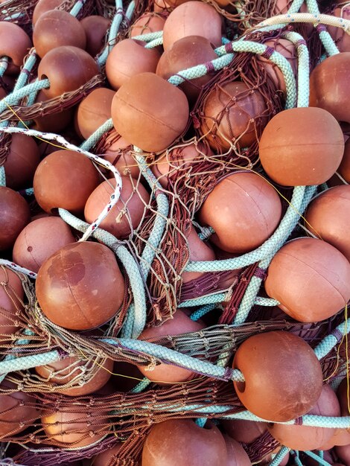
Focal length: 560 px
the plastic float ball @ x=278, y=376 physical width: 12 centimeters
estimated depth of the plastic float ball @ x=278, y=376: 72 centimeters
